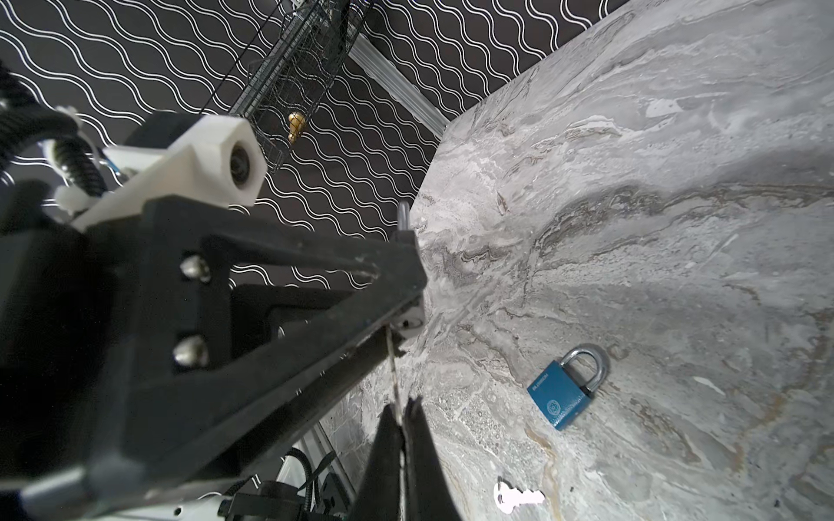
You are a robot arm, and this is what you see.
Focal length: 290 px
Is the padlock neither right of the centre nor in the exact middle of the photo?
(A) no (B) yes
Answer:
(A)
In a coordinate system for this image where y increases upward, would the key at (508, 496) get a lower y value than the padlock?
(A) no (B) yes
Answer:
(B)
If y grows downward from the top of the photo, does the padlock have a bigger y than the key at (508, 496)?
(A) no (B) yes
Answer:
(A)
